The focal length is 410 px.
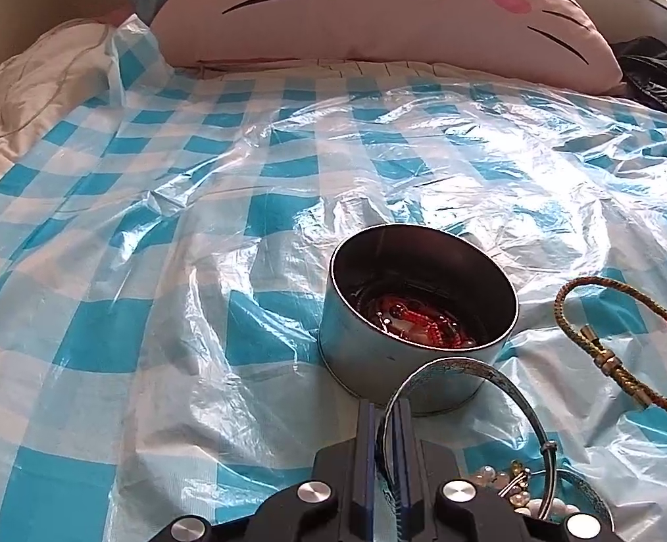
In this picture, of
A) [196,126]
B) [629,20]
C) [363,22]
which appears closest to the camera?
[196,126]

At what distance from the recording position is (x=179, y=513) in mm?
125

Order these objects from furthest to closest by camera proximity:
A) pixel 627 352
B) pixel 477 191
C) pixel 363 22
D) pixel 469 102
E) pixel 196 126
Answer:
pixel 363 22 → pixel 469 102 → pixel 196 126 → pixel 477 191 → pixel 627 352

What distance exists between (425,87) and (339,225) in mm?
511

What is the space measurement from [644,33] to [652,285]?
4.122 feet

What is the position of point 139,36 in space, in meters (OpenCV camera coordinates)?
(-0.339, -0.405, 0.551)

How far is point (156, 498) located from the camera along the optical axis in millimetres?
132

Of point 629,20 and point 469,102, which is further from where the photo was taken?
point 629,20

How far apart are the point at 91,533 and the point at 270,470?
0.086 metres

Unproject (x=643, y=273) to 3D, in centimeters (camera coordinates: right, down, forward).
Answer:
(23.9, -0.4, 24.8)

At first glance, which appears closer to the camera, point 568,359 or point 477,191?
point 568,359

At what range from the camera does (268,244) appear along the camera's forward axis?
276 mm

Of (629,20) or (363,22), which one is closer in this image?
(363,22)

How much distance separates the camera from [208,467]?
14.9 centimetres

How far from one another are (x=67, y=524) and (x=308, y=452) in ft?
0.381

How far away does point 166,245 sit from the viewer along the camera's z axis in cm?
27.9

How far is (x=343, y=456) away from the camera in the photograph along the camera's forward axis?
0.092 meters

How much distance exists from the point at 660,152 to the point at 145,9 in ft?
3.404

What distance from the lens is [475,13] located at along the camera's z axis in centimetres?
69.6

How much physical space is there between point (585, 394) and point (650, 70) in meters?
1.050

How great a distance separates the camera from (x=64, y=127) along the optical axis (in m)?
0.415

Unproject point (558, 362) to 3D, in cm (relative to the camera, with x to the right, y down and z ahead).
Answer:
(13.1, 5.2, 20.7)

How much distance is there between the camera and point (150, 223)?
30.1cm
